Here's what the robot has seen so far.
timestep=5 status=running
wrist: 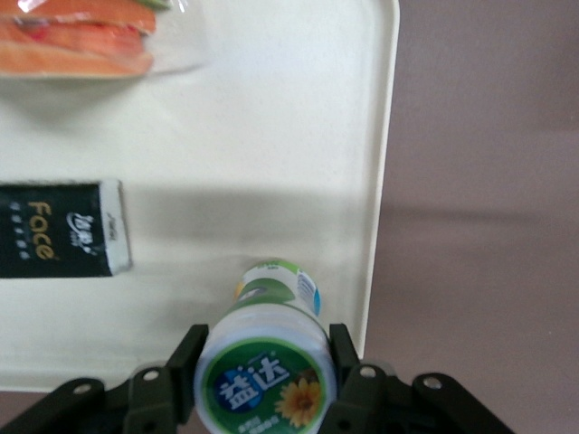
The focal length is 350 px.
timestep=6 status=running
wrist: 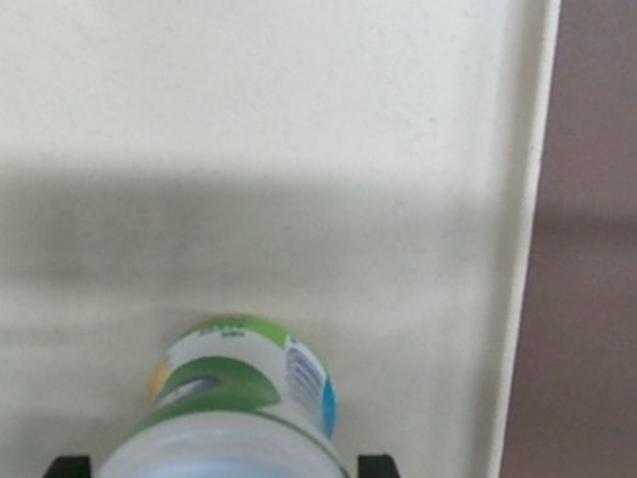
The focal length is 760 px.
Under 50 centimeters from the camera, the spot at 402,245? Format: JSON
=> {"answer": true}
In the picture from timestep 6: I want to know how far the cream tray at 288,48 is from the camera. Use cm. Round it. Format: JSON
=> {"answer_cm": 20}
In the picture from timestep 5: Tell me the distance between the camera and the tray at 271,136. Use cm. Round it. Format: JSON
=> {"answer_cm": 20}
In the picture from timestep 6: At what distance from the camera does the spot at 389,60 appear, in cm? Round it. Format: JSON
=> {"answer_cm": 20}
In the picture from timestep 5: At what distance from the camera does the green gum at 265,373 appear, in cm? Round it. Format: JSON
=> {"answer_cm": 13}
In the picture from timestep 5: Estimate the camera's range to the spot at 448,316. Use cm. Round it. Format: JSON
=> {"answer_cm": 23}
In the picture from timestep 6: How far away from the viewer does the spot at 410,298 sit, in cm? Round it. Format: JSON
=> {"answer_cm": 22}
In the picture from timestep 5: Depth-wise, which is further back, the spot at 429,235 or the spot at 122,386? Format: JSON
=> {"answer": "spot at 429,235"}
